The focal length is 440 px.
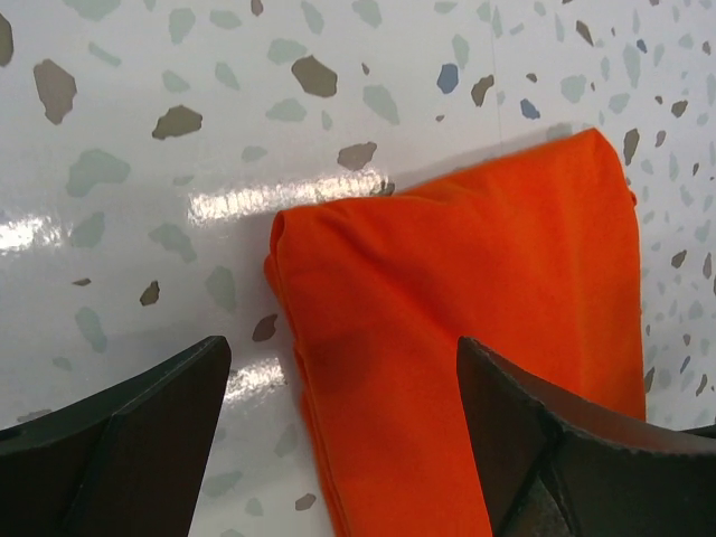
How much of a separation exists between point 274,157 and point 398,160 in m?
0.06

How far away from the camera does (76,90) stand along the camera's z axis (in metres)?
0.15

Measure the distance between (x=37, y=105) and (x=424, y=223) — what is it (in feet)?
0.49

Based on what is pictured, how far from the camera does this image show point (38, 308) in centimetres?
15.4

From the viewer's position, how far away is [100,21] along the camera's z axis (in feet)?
0.51

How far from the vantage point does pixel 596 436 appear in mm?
66

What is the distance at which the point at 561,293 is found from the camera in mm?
233

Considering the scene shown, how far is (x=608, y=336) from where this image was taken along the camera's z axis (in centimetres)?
26.3

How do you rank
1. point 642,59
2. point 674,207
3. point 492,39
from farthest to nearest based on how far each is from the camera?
1. point 674,207
2. point 642,59
3. point 492,39

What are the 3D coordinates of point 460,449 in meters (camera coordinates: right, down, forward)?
(0.046, 0.085, 0.209)

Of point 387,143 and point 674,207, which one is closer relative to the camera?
point 387,143

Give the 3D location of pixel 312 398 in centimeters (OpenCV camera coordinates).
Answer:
(-2.2, 5.4, 18.6)

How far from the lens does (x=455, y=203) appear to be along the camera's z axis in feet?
0.64

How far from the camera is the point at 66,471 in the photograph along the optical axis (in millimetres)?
65

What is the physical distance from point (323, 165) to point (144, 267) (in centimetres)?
8.6

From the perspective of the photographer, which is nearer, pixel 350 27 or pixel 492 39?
pixel 350 27

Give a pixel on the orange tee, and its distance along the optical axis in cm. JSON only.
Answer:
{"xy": [492, 291], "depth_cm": 20.8}

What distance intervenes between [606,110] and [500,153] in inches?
3.62
